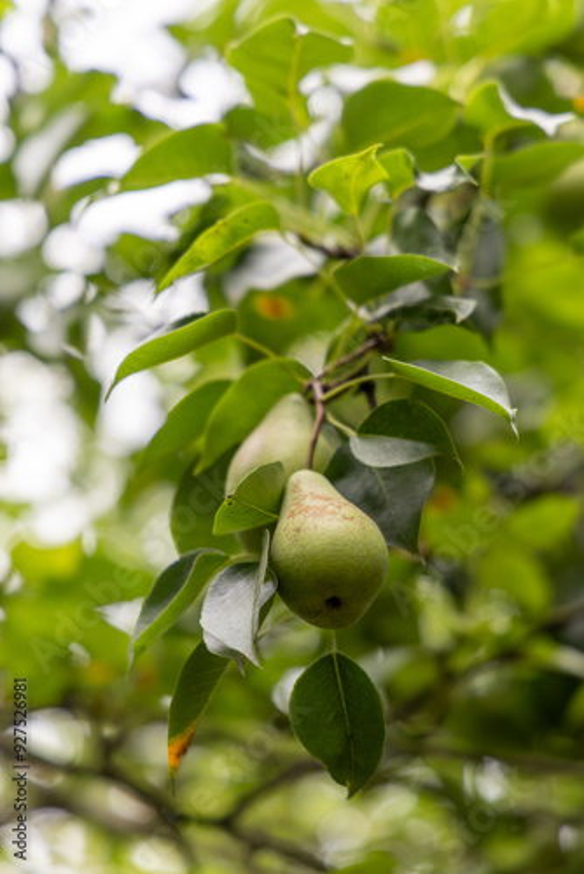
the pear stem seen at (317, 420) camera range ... 28.7 inches
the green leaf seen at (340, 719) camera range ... 27.5 inches
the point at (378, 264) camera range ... 29.8 inches
